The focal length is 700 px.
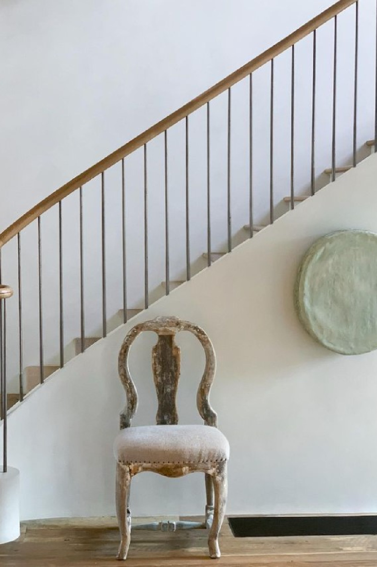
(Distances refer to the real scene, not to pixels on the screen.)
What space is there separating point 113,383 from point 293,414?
0.88 meters

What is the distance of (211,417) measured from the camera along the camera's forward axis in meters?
3.17

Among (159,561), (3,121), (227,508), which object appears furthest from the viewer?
(3,121)

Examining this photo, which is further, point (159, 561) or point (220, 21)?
point (220, 21)

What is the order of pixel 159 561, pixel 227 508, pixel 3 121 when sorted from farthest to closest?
pixel 3 121
pixel 227 508
pixel 159 561

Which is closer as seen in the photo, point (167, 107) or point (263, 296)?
point (263, 296)

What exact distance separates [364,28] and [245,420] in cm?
273

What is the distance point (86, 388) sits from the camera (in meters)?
3.31

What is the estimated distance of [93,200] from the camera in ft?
14.5

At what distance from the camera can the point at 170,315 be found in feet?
10.9

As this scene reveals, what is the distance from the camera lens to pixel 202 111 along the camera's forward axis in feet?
14.6

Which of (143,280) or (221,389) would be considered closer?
(221,389)

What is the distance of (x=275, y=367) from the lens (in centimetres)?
339

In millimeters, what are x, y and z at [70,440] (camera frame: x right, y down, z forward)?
(-553, 739, 3305)

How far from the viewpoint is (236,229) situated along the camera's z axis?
4586 millimetres

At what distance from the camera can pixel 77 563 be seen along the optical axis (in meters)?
2.79

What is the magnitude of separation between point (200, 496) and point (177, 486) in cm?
12

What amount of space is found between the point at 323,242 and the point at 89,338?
1.37 metres

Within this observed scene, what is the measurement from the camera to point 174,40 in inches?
175

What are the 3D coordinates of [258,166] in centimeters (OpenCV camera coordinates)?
(45, -75, 454)

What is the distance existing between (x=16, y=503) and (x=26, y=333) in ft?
5.03

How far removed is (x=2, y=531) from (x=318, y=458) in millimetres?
1498

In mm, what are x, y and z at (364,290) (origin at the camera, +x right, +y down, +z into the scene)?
(830, 35, 3312)
